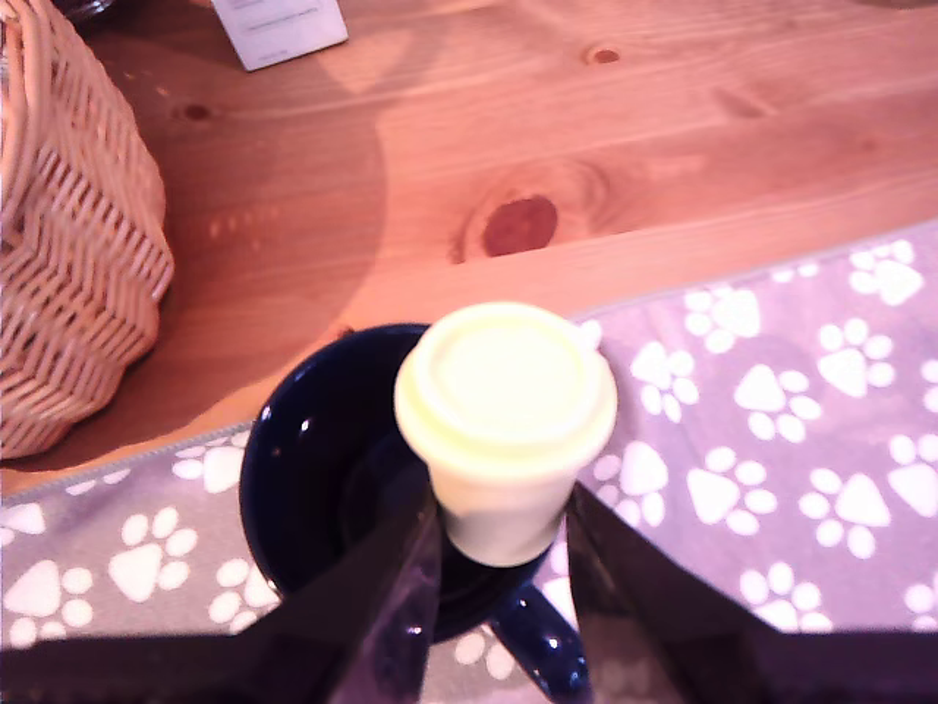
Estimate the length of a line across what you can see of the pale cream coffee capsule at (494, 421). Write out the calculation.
True size ~ 3.8 cm
Opposite edges: (444, 513), (554, 314)
Size in pixels = sqrt((554 - 444)**2 + (513 - 314)**2) = 227 px
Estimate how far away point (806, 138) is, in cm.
32.4
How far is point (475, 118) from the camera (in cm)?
33.4
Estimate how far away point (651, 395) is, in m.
0.266
